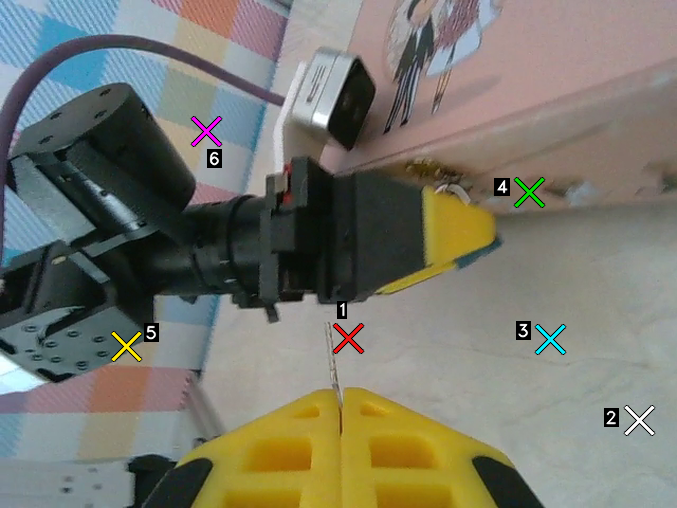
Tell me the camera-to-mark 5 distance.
about 0.242 m
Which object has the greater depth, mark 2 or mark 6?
mark 6
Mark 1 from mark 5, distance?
about 0.207 m
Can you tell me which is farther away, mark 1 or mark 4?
mark 1
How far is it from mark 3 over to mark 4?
about 0.092 m
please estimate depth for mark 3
about 0.237 m
